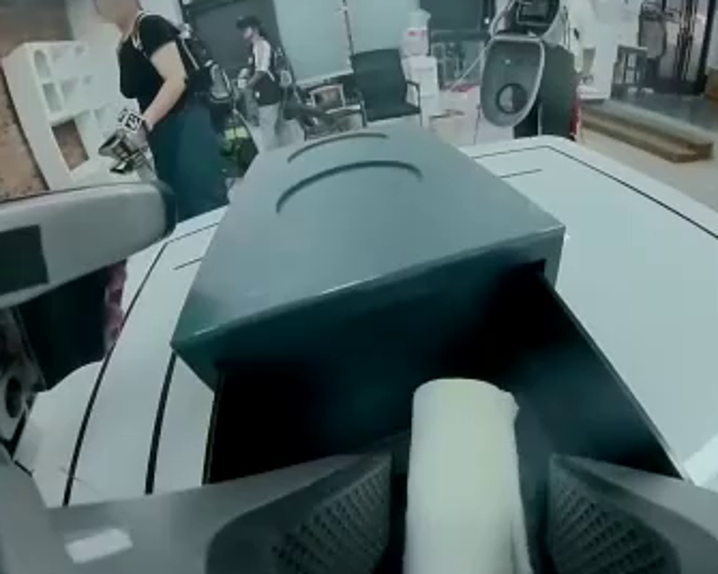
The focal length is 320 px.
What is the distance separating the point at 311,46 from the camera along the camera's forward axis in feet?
10.730

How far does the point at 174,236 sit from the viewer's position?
1.301 ft

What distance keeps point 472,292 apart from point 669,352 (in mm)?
121

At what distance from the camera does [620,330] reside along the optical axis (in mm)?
135

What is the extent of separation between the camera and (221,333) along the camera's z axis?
0.360 feet

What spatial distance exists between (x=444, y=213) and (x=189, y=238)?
1.096 feet

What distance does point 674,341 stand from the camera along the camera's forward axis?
0.381ft

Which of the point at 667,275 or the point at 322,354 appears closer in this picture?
the point at 322,354

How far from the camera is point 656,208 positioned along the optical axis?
20.8cm

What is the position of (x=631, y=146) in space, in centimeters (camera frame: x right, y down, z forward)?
(257.8, -150.1, 233.3)

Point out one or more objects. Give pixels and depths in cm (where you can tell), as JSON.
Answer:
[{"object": "white roll", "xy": [461, 497]}, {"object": "box", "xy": [371, 249], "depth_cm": 12.3}]

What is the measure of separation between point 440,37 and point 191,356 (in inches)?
178.45

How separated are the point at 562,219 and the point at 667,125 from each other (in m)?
4.073

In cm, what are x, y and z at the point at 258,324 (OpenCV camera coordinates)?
(-3.3, 1.2, 10.9)

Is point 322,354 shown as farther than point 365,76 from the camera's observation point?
No

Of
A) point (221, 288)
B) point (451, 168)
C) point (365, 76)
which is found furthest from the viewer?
point (365, 76)

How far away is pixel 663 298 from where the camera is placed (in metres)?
0.139

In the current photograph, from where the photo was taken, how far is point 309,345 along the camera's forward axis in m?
0.114
